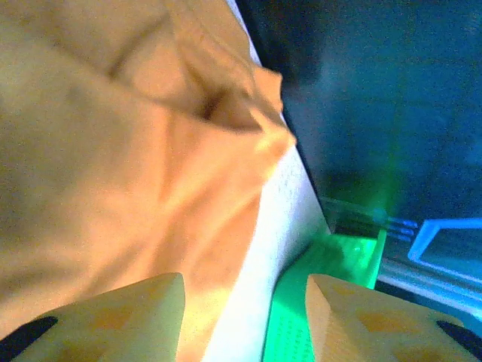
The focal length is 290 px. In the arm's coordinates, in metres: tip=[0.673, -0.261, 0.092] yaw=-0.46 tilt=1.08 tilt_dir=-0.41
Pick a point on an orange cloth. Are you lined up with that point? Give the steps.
Orange cloth: pixel (144, 135)
Going straight down, the gripper lands at: (99, 228)
Gap right in the picture ≈ 0.029 m
Gap up in the picture ≈ 0.033 m
Picture right, in the arm's axes = (cos(yaw), sin(yaw)) = (cos(-0.46), sin(-0.46)) = (0.896, -0.444)
Picture up, in the arm's axes = (-sin(yaw), cos(yaw)) = (0.444, 0.896)
Move = gap right * picture right + gap up * picture up = 0.029 * (0.896, -0.444) + 0.033 * (0.444, 0.896) = (0.041, 0.017) m
Goal = tip + move = (0.673, -0.261) + (0.041, 0.017) = (0.714, -0.244) m
Distance to move = sqrt(0.041^2 + 0.017^2) = 0.044 m
Lined up (within 0.02 m)? 0.044 >= 0.02, so no
